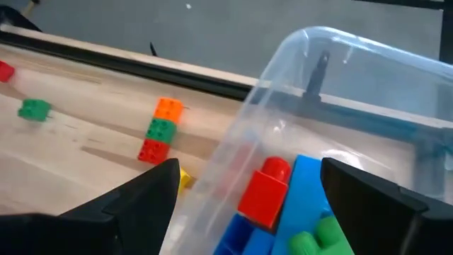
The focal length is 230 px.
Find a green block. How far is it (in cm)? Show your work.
Location: (161, 132)
Edges: (149, 126), (174, 134)
Apparent size = √((174 - 149)² + (134 - 126)²) = 26 px
Actual size ≈ 3.7 cm
Distance = focal length × actual size / apparent size = 230 × 3.7 / 26 = 32.7 cm
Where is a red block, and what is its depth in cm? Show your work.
Location: (154, 149)
Edges: (141, 148), (166, 156)
Apparent size = √((166 - 141)² + (156 - 148)²) = 26 px
Actual size ≈ 3.6 cm
Distance = focal length × actual size / apparent size = 230 × 3.6 / 26 = 31.8 cm
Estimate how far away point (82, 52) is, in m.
0.410
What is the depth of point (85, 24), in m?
1.781
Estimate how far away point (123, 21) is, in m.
1.738
